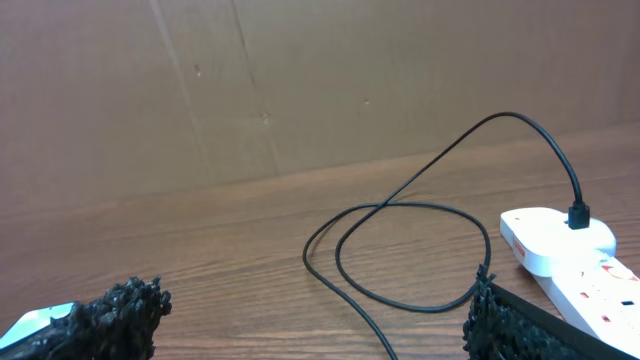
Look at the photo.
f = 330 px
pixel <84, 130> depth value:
67 centimeters.
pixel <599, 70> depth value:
53 centimeters.
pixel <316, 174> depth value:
63 centimeters.
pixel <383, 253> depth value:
39 centimeters.
